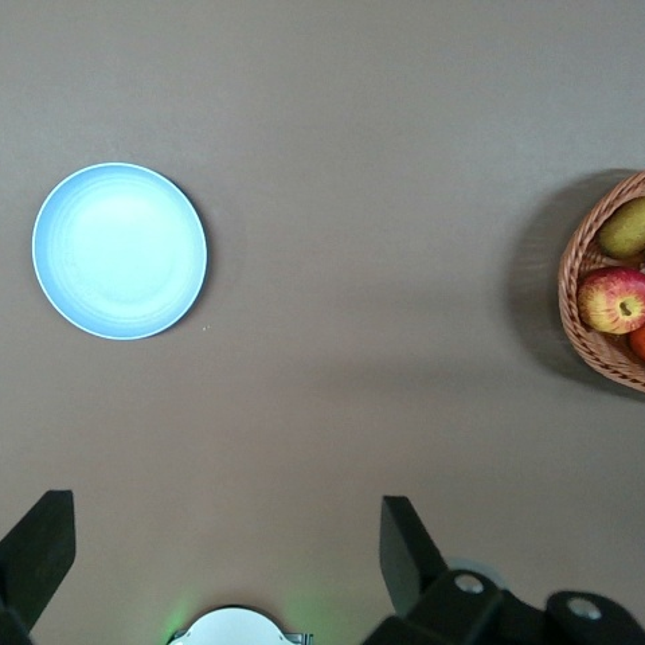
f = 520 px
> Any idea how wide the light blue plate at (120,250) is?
About 19.9cm.
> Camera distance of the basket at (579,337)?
Its depth is about 56.3cm.
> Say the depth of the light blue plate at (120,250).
60.9cm, roughly.
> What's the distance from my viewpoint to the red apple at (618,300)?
The depth is 53.9cm.
